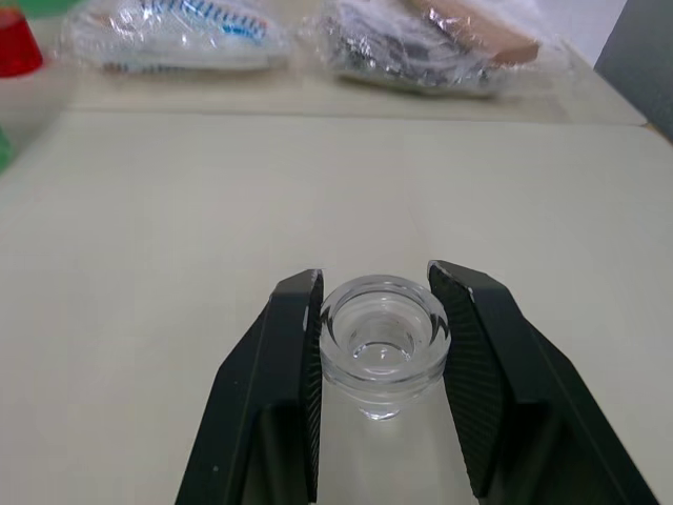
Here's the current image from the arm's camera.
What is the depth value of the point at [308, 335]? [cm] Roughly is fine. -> around 7 cm
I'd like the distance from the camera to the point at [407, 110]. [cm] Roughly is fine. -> around 25 cm
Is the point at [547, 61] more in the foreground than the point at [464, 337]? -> no
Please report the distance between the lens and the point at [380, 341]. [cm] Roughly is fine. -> around 9 cm
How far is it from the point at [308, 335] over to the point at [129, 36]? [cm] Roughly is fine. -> around 23 cm
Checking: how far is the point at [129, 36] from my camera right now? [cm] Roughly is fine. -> around 22 cm
